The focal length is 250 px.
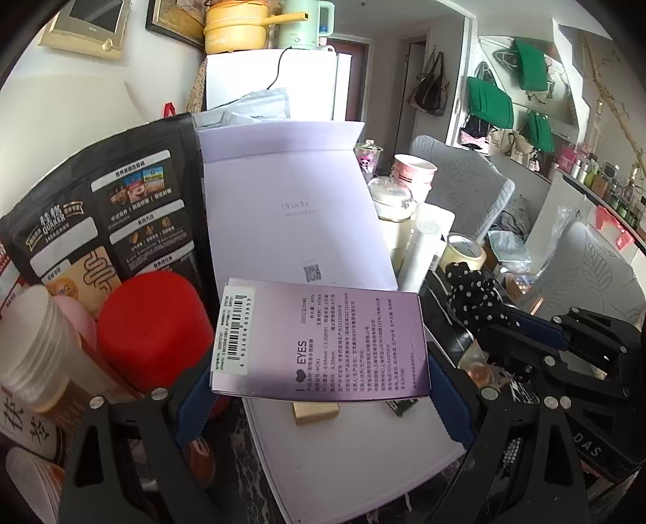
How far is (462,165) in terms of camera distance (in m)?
0.617

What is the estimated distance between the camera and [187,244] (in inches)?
9.29

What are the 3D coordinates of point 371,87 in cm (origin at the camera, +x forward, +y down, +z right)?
(268.3, -258.3, 68.7)

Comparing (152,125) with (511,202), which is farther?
(511,202)

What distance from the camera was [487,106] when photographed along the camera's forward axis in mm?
1130

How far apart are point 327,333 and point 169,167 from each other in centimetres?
21.8

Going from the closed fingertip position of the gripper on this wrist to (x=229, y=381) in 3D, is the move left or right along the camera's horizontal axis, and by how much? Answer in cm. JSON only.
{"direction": "left", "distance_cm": 3.4}

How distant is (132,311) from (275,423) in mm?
184

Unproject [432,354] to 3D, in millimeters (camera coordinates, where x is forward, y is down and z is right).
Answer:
(95, 35, 48)

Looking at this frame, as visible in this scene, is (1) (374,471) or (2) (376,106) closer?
(1) (374,471)

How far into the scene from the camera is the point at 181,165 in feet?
0.656

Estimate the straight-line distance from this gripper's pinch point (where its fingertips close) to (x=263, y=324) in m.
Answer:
0.045

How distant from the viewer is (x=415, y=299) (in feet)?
0.366

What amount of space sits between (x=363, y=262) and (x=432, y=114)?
208.8 centimetres

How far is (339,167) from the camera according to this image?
334 millimetres

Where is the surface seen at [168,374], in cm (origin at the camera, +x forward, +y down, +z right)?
(14.4, 7.4, -11.2)

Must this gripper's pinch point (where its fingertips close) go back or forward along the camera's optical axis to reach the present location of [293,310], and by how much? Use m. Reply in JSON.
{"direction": "back", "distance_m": 0.031}

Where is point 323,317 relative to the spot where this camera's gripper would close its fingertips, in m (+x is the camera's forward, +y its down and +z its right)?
(-0.030, -0.017, 0.001)

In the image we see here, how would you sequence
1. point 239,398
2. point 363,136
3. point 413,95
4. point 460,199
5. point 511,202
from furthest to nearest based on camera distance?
point 363,136, point 413,95, point 511,202, point 460,199, point 239,398

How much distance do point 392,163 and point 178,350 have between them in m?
2.796

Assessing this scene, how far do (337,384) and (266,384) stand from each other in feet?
0.086

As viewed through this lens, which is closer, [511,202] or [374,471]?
[374,471]

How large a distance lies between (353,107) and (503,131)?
7.749 feet

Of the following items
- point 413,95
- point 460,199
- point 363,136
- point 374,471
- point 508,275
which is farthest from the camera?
point 363,136

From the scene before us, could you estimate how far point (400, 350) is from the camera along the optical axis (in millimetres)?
97

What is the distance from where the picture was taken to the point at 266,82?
626 millimetres

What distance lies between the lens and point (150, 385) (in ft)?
0.450
